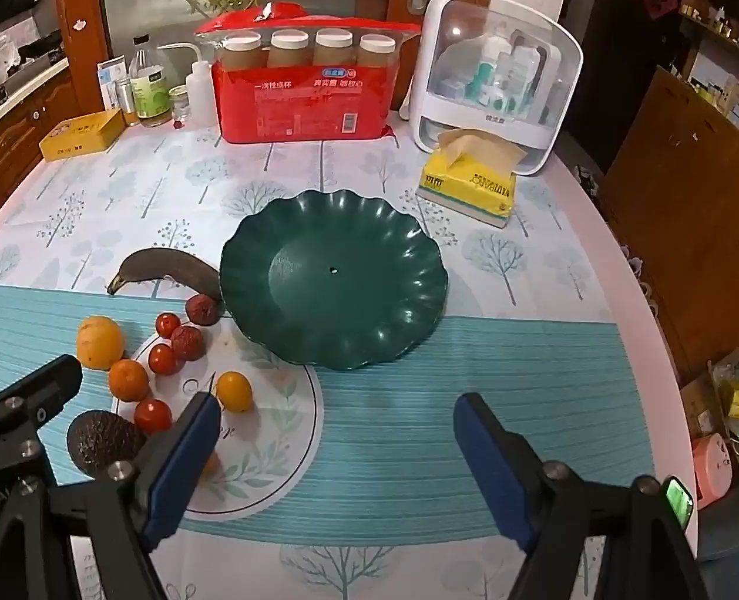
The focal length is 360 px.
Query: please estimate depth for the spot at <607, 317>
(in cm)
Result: Looks like 42.0 centimeters.
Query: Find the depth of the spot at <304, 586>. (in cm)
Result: 21.3 centimeters or so.
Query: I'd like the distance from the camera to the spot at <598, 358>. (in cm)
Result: The depth is 37.9 centimeters.
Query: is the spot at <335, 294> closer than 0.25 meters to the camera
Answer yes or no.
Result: No
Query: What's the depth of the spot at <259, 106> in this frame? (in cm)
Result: Approximately 47.6 centimeters.
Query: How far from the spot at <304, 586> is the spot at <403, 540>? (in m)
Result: Around 0.089 meters.
